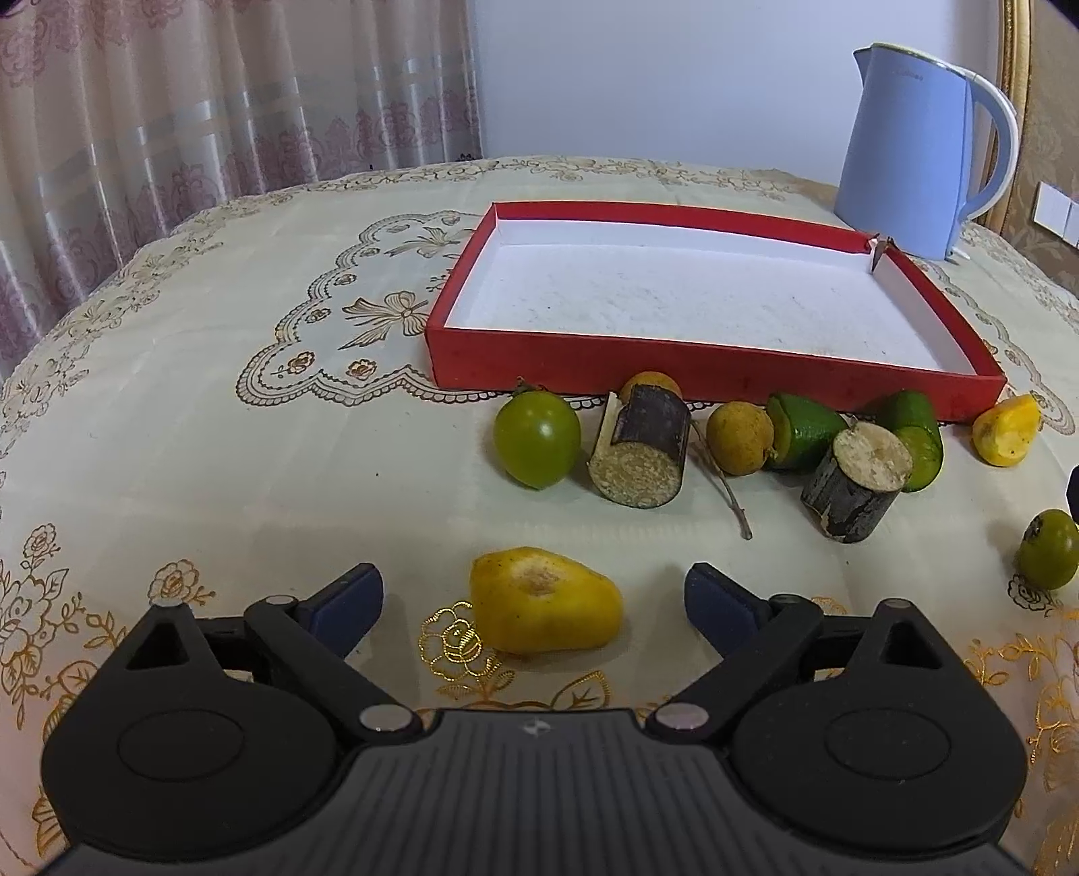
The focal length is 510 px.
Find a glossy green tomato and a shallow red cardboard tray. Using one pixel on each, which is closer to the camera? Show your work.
Glossy green tomato: at (537, 439), depth ≈ 17.9 cm
Shallow red cardboard tray: at (709, 373), depth ≈ 20.9 cm
Depths: 17.9 < 20.9
Closer: glossy green tomato
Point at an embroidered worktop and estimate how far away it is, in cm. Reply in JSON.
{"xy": [203, 432], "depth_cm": 22.5}
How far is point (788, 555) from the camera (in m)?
0.165
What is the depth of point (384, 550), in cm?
17.3
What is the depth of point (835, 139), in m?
0.871
